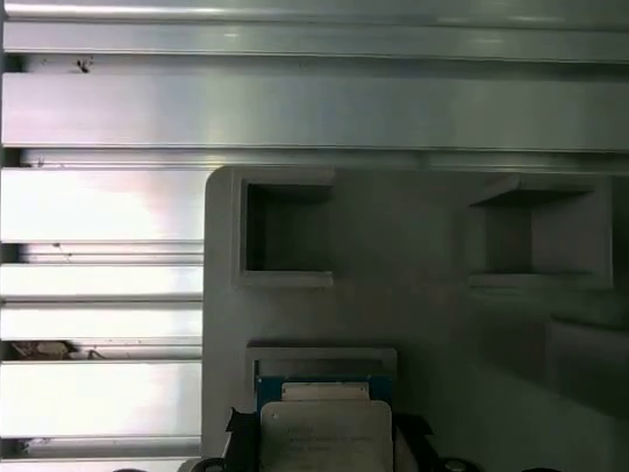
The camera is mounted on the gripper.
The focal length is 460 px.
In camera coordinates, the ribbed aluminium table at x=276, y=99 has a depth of 19.5 cm.
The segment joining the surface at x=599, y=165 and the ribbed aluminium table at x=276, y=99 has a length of 14.4 cm.
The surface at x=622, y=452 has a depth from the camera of 19.2 cm.
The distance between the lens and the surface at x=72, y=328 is 18.3 cm.
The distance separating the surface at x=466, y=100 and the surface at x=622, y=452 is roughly 16.2 cm.
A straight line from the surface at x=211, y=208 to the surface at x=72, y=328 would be 7.6 cm long.
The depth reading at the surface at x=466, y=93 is 20.2 cm.
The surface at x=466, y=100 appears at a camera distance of 20.2 cm.
